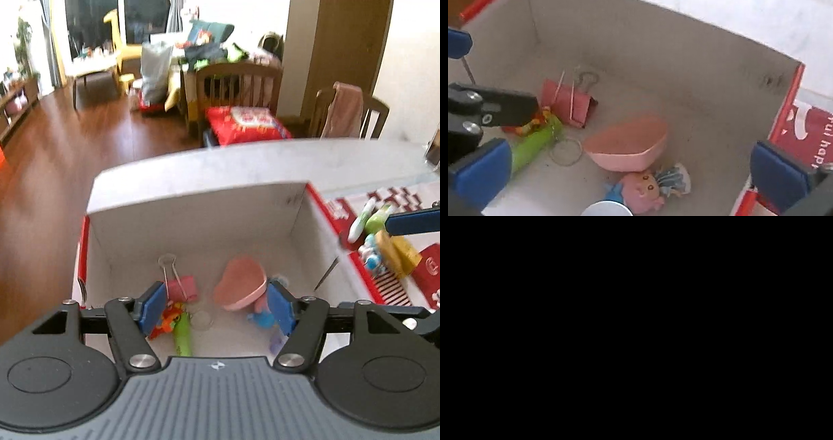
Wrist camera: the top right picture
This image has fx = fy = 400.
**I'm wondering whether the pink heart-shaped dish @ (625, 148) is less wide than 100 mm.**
yes

